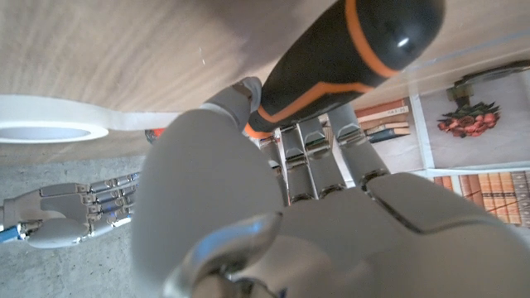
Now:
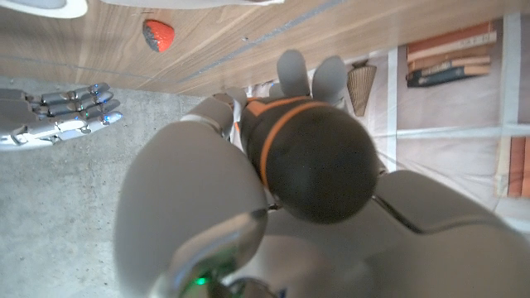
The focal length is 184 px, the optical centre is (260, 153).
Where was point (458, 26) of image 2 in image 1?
[383, 102]
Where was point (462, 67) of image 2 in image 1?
[392, 129]
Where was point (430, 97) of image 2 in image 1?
[376, 150]
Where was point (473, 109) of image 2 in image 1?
[406, 158]
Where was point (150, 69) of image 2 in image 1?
[135, 147]
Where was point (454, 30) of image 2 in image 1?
[381, 103]
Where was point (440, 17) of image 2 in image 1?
[371, 100]
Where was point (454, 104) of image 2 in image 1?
[393, 155]
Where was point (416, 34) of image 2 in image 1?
[358, 107]
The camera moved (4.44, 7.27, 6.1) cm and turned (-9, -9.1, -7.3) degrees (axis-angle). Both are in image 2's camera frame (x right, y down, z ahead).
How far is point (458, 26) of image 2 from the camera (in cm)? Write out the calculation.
Match in image 1: (383, 102)
Lens distortion: small, but non-square pixels can throw off triangulation
Depth ~ 35.3 cm
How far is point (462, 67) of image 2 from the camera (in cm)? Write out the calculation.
Match in image 1: (392, 129)
Lens distortion: small, but non-square pixels can throw off triangulation
Depth ~ 36.2 cm
